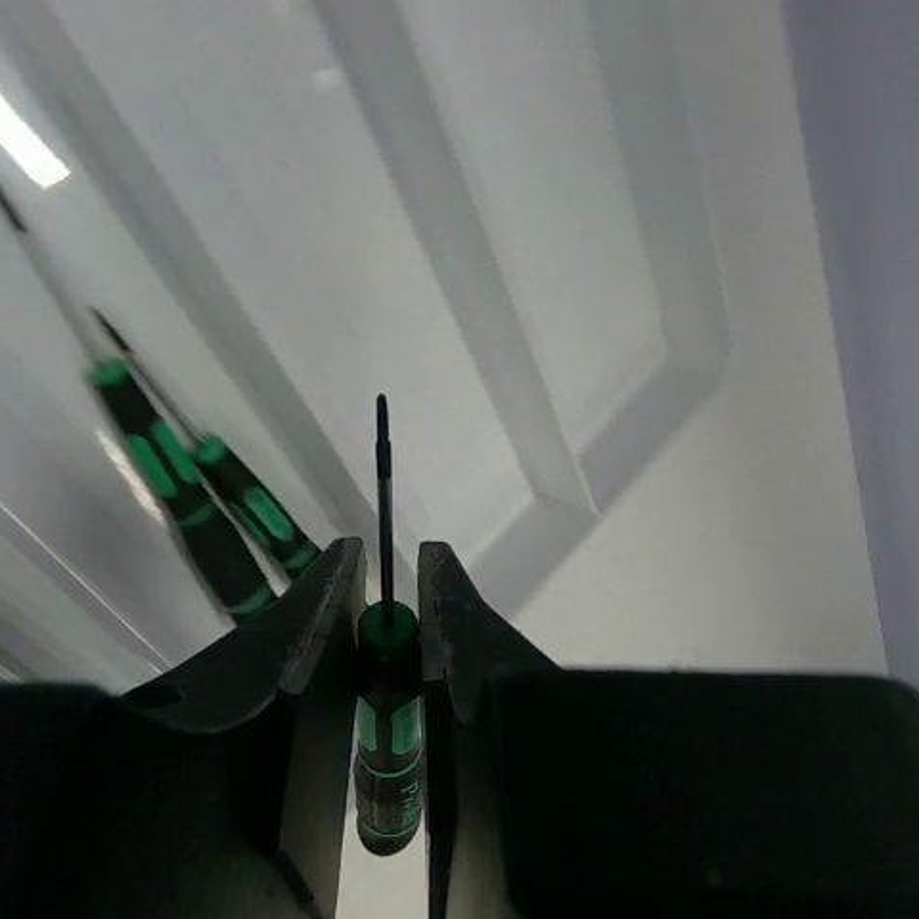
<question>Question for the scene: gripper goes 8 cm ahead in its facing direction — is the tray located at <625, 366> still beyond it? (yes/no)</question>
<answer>yes</answer>
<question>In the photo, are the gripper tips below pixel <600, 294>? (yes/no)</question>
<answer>yes</answer>
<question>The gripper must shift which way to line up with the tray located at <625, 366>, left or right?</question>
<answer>right</answer>
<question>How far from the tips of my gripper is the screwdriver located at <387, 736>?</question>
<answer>3.5 cm</answer>
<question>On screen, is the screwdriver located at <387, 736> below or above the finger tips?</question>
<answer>below</answer>
